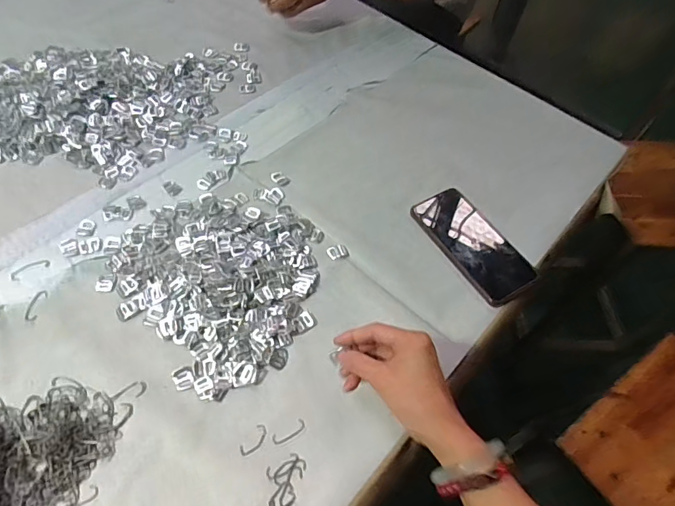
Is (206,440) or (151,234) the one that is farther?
(151,234)

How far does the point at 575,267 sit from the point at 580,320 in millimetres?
161

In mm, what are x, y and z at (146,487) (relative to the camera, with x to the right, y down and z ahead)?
(-172, 211, 415)

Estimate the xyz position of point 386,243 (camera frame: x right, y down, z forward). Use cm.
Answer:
(6.1, -1.2, 57.8)

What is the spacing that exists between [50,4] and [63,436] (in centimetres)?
77.3

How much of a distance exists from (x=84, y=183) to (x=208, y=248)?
20.9cm

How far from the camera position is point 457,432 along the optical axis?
36.7cm

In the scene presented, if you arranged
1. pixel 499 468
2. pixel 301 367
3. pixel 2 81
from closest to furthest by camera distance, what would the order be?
1. pixel 499 468
2. pixel 301 367
3. pixel 2 81

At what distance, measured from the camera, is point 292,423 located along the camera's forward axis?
457 mm

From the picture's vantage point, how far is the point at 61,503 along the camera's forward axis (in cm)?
40.4

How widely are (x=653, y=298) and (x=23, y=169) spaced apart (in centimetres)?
130.3

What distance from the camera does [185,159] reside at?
0.639 metres

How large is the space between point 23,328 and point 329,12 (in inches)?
28.20

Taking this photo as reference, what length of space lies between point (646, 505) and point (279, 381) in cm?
51.6

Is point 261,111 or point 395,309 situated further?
point 261,111

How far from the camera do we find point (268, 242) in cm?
56.2

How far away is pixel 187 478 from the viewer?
0.420 m

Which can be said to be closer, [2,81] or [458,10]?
[2,81]

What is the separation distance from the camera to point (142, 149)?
2.113 ft

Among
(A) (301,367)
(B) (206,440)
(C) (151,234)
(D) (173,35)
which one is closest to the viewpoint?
(B) (206,440)

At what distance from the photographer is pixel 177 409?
1.490ft

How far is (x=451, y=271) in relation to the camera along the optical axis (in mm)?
567

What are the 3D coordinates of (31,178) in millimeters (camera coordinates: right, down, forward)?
(-400, -97, 606)
